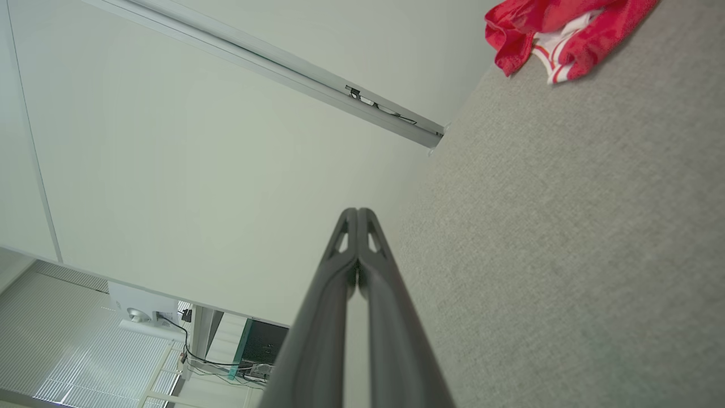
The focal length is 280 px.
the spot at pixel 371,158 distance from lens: 0.718 metres.
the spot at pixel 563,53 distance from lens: 0.190 metres.
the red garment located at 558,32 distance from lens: 0.218 metres.
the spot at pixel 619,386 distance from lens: 0.115 metres.
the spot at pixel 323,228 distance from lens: 0.863 metres.
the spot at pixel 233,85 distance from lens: 0.617 metres.
